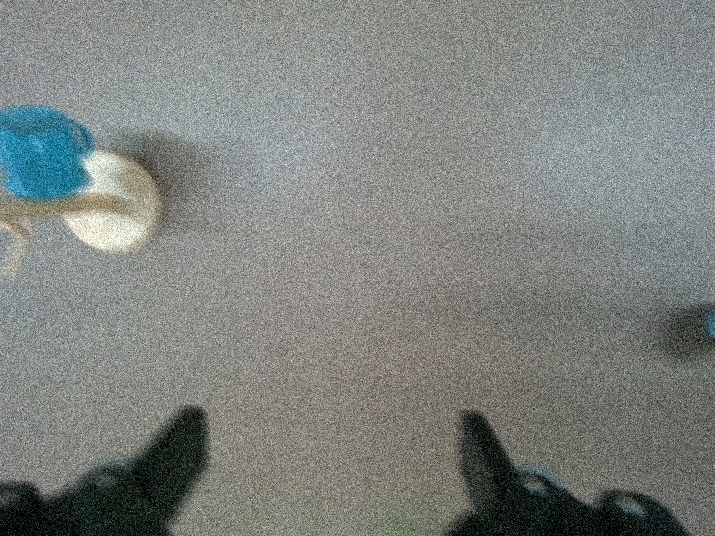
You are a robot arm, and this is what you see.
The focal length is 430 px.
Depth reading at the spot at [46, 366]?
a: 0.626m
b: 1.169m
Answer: a
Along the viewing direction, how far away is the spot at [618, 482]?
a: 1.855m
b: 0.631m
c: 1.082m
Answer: b
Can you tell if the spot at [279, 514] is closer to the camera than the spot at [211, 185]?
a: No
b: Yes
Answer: a
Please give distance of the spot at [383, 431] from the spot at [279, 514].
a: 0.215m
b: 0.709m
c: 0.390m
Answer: a
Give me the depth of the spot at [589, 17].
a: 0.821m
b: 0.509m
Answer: b
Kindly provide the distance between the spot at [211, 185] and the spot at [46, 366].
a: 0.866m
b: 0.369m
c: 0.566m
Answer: b
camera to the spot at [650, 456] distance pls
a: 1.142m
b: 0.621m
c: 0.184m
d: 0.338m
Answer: b
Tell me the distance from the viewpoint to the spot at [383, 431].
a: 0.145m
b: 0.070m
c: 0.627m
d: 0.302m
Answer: c
